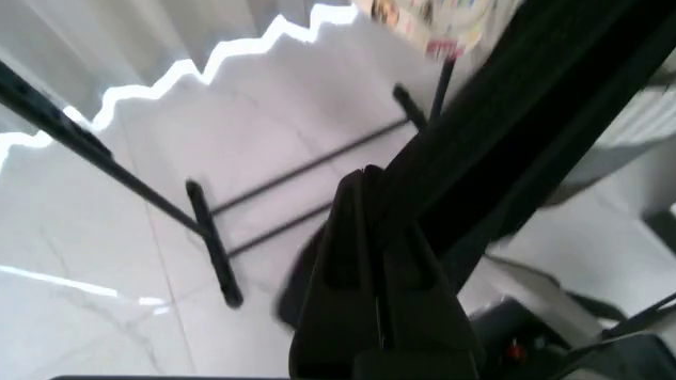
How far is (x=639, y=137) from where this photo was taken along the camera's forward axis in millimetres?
674

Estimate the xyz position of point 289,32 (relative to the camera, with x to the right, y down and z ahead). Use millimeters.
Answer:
(-177, -581, 1282)

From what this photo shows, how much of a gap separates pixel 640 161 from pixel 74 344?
64.76 inches

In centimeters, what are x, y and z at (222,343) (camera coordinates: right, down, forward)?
(-29.4, 39.1, 88.4)

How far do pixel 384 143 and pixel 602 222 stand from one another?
643 millimetres

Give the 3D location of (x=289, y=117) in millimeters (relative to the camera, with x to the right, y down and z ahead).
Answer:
(-159, -240, 1159)

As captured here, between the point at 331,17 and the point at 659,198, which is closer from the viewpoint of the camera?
the point at 659,198

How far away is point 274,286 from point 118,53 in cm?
88.0

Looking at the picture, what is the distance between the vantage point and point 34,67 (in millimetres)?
991

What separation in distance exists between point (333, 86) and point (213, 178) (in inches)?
19.90

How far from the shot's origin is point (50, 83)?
104.3 cm

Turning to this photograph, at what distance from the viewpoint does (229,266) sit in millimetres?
950

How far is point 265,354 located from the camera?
0.868 metres

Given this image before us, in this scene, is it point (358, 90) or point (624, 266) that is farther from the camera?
point (358, 90)

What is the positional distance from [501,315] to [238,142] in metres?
0.878

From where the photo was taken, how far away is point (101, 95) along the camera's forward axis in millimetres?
1167

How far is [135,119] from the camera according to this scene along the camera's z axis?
3.834 feet

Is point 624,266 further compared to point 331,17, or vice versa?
point 331,17

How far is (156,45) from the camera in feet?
3.748

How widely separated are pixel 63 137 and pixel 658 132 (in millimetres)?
1026

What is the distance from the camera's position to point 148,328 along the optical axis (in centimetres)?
90.7
